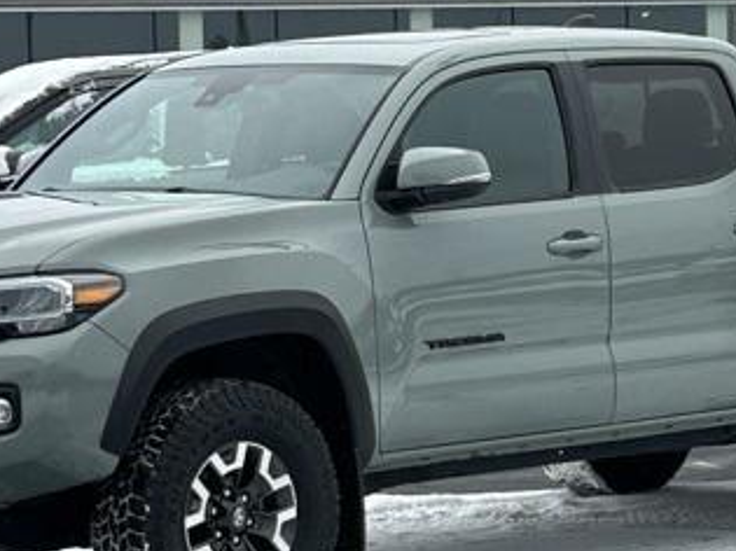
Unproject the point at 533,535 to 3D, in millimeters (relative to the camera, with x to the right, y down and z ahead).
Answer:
(608, 956, 10059)

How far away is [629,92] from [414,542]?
6.24 ft

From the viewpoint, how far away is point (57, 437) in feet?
24.1

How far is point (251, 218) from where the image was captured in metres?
7.91

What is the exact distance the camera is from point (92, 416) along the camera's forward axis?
7.38 m

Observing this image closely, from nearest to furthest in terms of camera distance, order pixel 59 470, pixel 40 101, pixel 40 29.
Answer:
pixel 59 470, pixel 40 101, pixel 40 29

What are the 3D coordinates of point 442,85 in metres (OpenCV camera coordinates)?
(0.23, -0.59, 8.59)

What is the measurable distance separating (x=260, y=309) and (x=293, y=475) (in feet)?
1.61

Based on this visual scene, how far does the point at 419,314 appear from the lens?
26.8 ft

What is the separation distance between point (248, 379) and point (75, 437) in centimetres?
84

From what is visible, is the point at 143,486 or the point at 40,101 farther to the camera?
the point at 40,101

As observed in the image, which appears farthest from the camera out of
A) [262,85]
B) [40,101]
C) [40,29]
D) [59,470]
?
[40,29]

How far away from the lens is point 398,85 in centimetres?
848

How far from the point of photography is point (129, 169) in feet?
28.6

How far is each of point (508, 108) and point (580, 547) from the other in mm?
1792

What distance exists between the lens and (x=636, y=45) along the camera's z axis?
924 cm

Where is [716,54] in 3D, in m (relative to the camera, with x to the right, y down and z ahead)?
(1.20, -0.76, 9.50)

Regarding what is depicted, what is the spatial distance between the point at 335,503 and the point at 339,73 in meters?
1.50

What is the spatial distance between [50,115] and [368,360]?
6.23 meters

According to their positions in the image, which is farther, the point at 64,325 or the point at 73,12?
the point at 73,12

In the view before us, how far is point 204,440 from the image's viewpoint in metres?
7.62

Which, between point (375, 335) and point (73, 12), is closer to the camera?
point (375, 335)

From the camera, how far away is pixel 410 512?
35.2 feet
